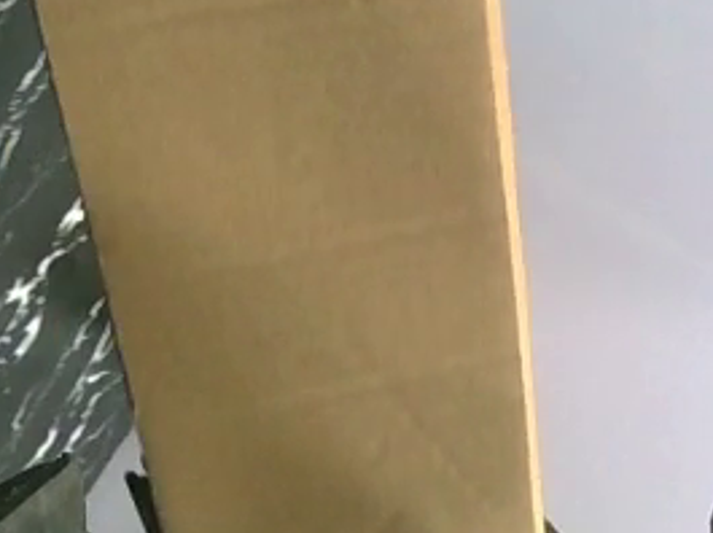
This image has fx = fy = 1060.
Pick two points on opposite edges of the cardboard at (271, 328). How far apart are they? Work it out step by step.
Real span ~ 5.8 cm
Edge pixels: (121, 346), (522, 299)
Span in the image = sqrt((522 - 121)**2 + (346 - 299)**2) = 404 px
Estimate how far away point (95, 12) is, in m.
0.131
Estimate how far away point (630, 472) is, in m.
0.792
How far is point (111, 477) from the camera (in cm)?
77.9
